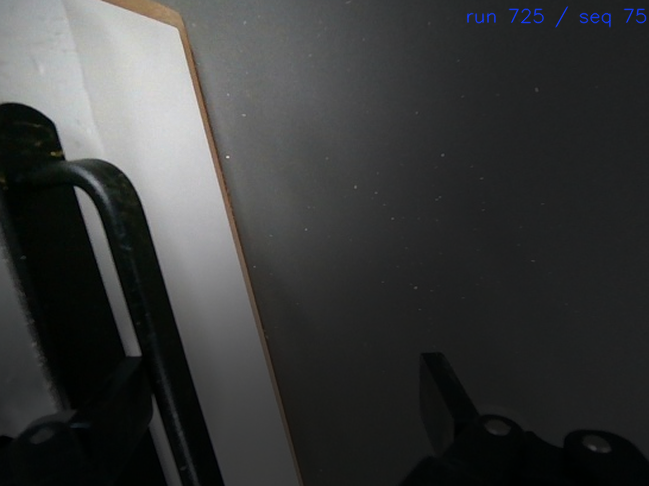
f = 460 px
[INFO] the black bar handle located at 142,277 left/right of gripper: left
